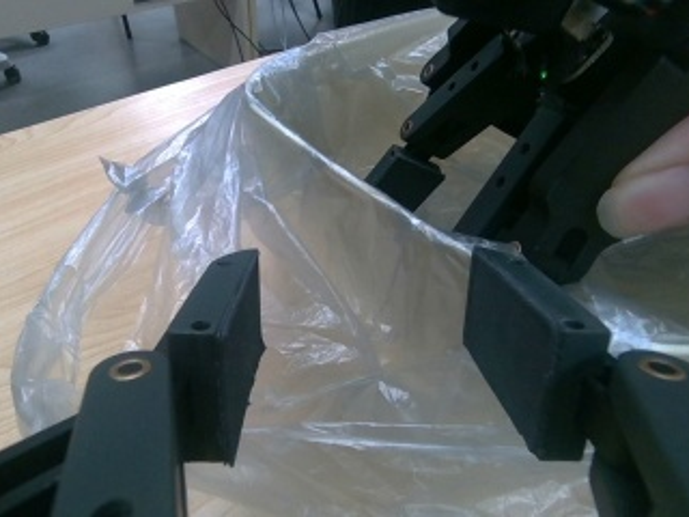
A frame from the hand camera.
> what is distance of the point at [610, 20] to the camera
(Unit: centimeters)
The point at [610, 20] sits about 12.0 cm away.
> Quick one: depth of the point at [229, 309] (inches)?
2.9 in, roughly.
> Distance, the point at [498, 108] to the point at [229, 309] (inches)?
Best guess: 5.2 in.
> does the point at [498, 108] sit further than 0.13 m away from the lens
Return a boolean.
True
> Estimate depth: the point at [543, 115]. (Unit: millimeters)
Roughly 133 mm from the viewpoint.
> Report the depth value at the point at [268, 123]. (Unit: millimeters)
About 131 mm from the camera.
